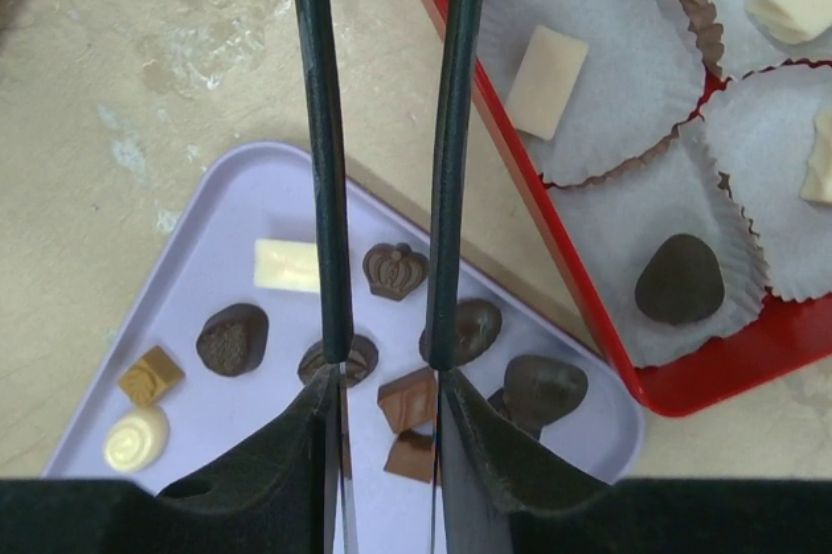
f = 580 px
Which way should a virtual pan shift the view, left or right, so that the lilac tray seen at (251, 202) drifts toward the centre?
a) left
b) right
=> a
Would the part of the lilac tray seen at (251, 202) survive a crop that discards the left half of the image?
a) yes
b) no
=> b
